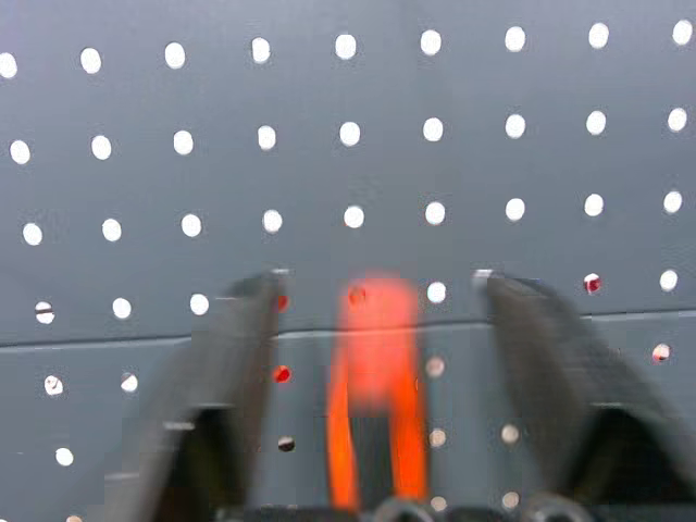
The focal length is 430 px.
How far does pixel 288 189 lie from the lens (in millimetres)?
143

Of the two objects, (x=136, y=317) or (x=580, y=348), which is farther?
(x=136, y=317)

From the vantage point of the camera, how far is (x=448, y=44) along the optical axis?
139mm

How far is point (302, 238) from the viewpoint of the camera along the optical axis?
0.475ft

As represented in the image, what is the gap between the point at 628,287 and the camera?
14.8 centimetres

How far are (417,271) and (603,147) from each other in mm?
75

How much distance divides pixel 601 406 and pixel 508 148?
4.00 inches

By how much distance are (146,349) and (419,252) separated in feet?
0.327

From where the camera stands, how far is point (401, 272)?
14.6 cm

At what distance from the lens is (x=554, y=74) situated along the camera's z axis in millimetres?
141

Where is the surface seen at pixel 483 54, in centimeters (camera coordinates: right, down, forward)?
(4.5, -6.8, 14.0)

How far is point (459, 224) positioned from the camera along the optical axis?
14.5 centimetres

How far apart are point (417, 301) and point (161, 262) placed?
8.8cm

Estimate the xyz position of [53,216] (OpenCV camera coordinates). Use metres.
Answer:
(-0.098, -0.015, 0.143)

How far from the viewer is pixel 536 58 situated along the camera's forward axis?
0.459 ft

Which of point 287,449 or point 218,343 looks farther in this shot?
point 287,449

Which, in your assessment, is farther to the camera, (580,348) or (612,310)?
(612,310)

